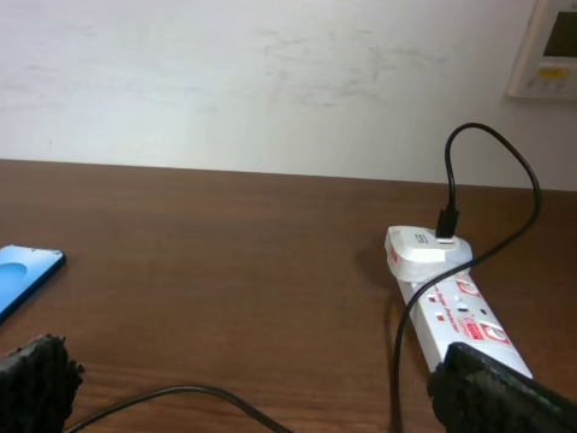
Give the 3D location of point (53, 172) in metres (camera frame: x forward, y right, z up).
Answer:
(0.574, -0.364, 0.068)

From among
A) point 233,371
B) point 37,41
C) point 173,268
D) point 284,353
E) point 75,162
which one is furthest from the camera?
point 75,162

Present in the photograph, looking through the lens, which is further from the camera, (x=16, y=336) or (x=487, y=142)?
(x=487, y=142)

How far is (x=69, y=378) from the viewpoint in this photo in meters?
0.09

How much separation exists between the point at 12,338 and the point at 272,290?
0.22 m

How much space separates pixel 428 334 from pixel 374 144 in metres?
0.36

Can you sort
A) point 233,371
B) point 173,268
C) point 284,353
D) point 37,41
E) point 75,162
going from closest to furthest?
point 233,371 < point 284,353 < point 173,268 < point 37,41 < point 75,162

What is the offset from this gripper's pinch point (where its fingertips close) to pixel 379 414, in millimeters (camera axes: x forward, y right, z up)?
(180, 70, -102)

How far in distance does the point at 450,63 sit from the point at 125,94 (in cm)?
47.0

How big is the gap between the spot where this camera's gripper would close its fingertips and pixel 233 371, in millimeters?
217

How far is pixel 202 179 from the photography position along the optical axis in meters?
0.59

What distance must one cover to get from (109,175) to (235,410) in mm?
443

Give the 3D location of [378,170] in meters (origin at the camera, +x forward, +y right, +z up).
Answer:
(0.636, 0.141, 0.074)

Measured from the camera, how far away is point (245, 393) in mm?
276

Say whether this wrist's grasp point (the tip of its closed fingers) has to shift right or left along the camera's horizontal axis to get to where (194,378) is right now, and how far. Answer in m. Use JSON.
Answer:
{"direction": "left", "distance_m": 0.062}

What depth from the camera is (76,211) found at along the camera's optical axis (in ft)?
1.57

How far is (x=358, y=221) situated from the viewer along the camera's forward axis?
1.689ft

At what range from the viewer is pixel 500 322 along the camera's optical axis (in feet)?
1.21

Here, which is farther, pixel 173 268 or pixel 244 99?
pixel 244 99

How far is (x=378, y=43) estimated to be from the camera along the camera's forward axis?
0.55 metres

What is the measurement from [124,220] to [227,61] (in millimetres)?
267

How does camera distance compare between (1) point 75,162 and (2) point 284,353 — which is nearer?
(2) point 284,353

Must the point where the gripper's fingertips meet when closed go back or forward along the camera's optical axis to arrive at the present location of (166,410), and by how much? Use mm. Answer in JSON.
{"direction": "forward", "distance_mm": 164}

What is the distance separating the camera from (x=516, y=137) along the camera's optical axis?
0.62m

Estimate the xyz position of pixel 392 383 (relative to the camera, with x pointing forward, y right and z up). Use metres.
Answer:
(0.298, 0.077, -0.125)

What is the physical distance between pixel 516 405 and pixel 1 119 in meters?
0.73

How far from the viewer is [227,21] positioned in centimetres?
52.4
